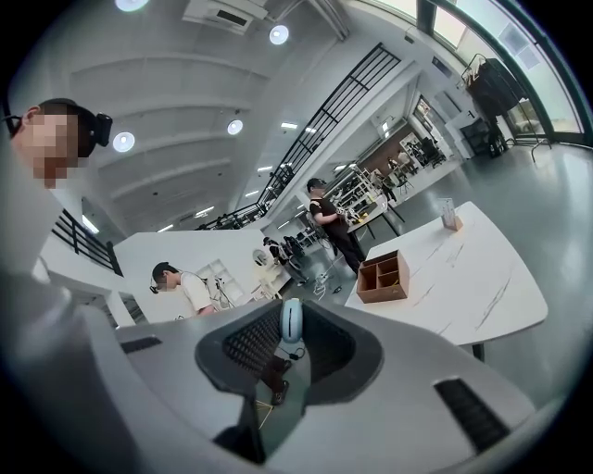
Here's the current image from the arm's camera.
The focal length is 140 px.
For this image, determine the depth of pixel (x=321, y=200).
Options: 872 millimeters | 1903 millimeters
1903 millimeters

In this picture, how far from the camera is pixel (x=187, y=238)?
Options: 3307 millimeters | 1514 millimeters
3307 millimeters

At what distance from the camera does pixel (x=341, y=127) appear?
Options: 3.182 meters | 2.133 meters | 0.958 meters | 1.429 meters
3.182 meters

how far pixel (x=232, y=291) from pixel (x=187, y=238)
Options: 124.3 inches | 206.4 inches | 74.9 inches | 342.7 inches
74.9 inches

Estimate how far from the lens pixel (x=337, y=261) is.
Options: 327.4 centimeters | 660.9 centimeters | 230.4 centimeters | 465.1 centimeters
327.4 centimeters

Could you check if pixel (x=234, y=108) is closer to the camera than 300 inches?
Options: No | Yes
Yes

